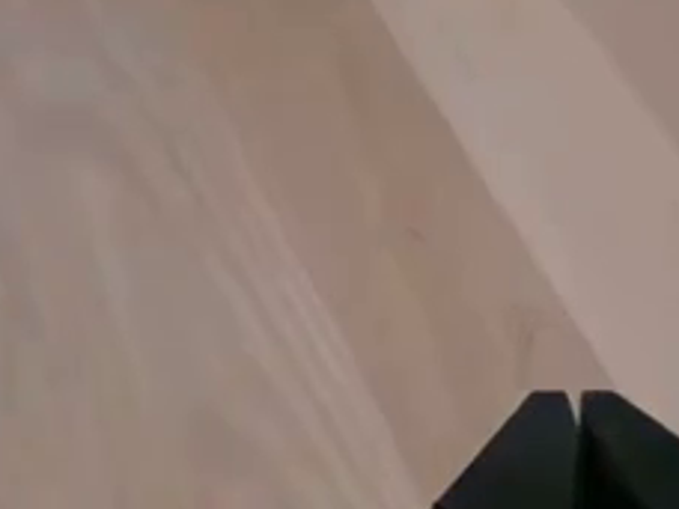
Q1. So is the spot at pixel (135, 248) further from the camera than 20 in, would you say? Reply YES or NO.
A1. NO

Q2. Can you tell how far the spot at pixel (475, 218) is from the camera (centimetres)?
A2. approximately 22.9 cm

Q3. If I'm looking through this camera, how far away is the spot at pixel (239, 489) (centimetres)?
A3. approximately 20.7 cm

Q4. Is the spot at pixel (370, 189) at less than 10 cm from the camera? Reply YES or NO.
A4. NO

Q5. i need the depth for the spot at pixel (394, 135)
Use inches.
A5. approximately 9.6 in

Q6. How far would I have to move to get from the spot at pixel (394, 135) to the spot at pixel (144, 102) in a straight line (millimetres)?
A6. approximately 65 mm

